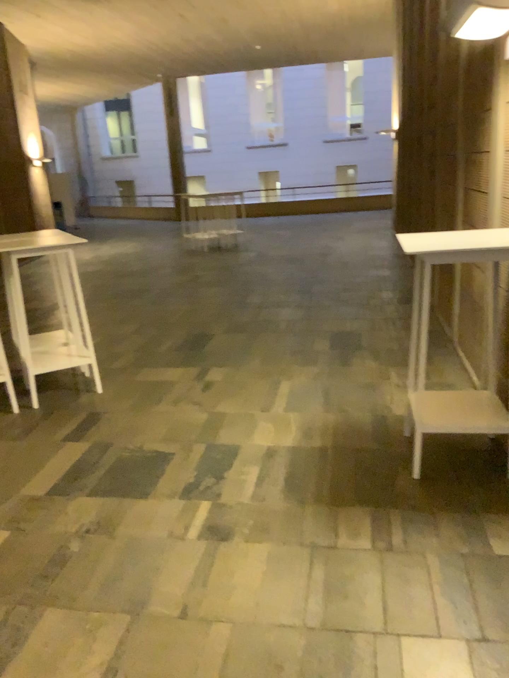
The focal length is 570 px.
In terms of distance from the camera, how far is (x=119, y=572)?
7.71ft

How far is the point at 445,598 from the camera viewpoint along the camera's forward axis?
6.88 feet

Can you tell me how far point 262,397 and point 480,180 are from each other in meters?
2.00

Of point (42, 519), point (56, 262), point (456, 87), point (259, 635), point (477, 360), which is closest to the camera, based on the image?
point (259, 635)

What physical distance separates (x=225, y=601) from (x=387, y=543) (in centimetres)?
74

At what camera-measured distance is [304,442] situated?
337 cm

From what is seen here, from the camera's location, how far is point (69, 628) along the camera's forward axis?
2080mm

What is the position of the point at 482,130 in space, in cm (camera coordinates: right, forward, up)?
(133, 329, 117)

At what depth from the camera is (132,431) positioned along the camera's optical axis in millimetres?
3650

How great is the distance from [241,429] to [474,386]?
1545 millimetres

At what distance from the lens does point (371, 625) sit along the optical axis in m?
2.00

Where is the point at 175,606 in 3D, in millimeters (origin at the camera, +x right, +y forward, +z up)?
(-297, 2146, -1042)

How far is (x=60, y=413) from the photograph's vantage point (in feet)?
13.1

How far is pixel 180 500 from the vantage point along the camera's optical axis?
2846 mm

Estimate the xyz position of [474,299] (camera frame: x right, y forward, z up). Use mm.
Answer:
(1414, 3625, 207)

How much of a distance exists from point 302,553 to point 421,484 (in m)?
0.79

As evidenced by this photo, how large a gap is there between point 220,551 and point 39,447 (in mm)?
1597

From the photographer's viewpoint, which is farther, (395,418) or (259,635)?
(395,418)

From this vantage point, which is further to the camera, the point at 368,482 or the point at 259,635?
the point at 368,482

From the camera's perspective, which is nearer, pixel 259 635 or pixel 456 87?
pixel 259 635

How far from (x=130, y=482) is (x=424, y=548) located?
1537mm

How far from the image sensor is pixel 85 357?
434 cm

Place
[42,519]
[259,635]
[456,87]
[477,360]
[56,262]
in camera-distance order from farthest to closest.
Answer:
1. [456,87]
2. [56,262]
3. [477,360]
4. [42,519]
5. [259,635]
